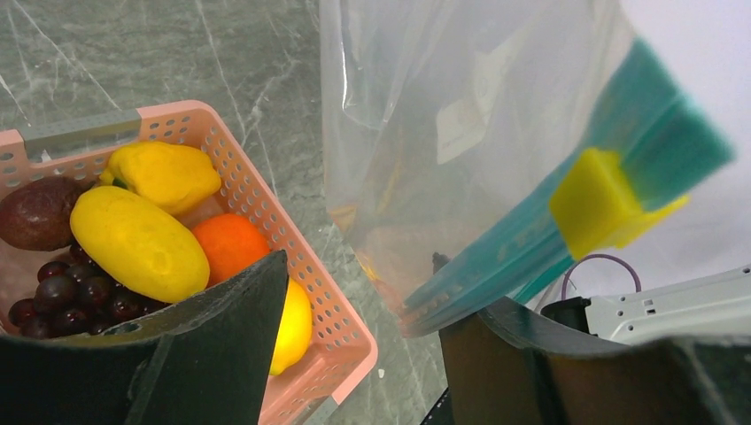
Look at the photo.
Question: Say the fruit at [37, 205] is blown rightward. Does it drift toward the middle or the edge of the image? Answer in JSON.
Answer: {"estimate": "the middle"}

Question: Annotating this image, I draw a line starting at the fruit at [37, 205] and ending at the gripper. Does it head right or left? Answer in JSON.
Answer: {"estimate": "right"}

